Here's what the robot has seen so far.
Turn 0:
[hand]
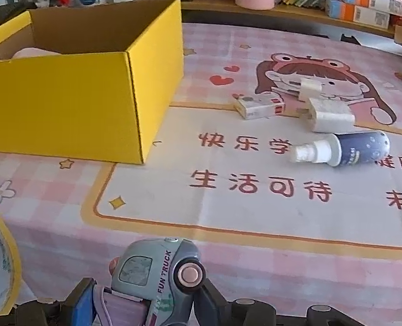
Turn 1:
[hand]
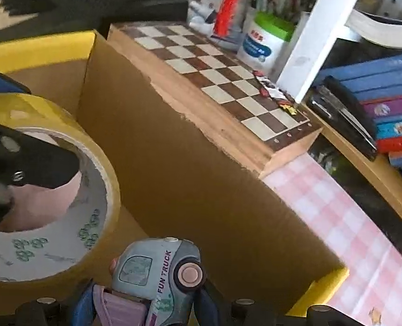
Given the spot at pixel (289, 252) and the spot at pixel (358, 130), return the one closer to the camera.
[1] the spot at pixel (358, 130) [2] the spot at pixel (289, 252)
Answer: 2
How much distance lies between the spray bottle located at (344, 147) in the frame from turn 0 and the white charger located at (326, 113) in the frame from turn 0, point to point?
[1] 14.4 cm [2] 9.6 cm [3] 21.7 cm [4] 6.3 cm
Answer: 4
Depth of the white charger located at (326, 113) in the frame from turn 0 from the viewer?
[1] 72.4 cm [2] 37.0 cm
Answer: 2
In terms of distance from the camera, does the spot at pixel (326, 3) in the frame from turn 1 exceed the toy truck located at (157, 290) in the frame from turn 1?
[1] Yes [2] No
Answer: 1
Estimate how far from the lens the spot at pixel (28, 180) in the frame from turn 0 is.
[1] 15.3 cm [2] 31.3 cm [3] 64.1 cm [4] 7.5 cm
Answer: 2
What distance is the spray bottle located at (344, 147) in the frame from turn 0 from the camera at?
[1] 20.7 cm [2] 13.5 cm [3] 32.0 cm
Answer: 3
